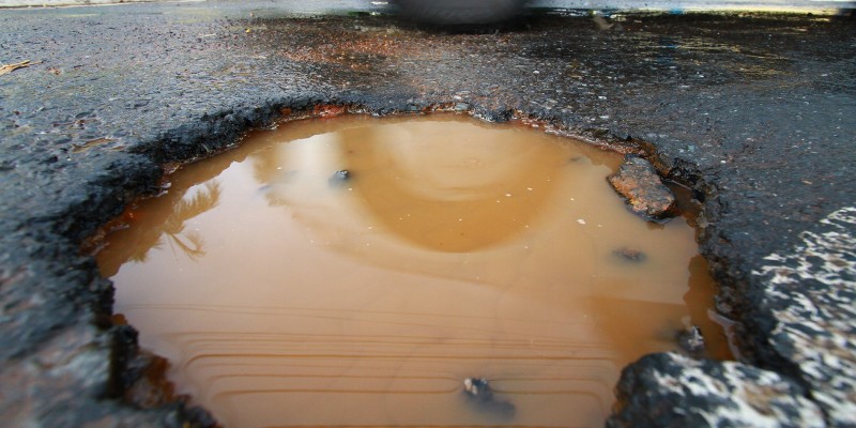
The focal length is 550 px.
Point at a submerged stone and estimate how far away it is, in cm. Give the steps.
Location: (643, 188)
Edge pixels: (621, 166), (670, 216)
Size in pixels = √((670 − 621)² + (216 − 166)²) = 70 px
Physical size ≈ 9.0 cm
Distance = focal length × physical size ÷ size in pixels = 550 × 9.0 ÷ 70 = 70.7 cm
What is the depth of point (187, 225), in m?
0.67
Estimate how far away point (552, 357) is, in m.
0.51
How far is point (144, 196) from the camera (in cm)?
70.9
